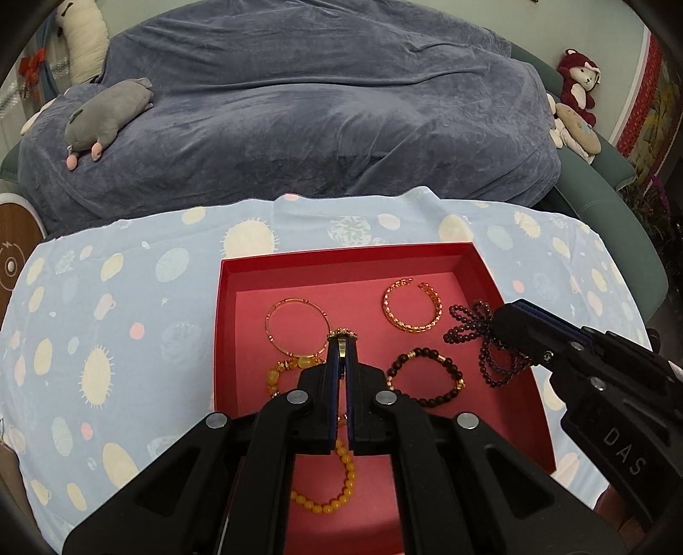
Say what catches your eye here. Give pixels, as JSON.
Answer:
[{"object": "spotted blue cloth", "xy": [106, 325]}, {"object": "orange bead bracelet", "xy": [337, 499]}, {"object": "small gold ring", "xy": [342, 331]}]

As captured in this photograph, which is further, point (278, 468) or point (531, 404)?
point (531, 404)

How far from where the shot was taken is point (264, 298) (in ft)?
0.788

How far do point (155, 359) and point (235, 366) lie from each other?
8.4 cm

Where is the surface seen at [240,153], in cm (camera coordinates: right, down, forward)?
(-27.3, -33.3, 61.6)

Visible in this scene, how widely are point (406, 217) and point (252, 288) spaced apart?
212 millimetres

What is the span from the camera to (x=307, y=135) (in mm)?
632

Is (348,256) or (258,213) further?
(258,213)

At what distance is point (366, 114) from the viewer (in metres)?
0.657

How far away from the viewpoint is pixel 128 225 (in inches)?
11.03

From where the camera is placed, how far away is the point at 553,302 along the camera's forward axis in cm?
27.4

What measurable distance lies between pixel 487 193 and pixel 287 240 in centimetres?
85.1

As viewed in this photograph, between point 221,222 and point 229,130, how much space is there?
0.469m

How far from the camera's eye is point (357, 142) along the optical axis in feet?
2.178

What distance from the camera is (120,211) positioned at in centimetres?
60.7

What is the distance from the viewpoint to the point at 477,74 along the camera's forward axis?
31.16 inches

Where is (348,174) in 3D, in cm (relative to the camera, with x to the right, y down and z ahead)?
(2.0, -30.3, 73.3)

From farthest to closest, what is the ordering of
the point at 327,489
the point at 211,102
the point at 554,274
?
the point at 211,102
the point at 554,274
the point at 327,489
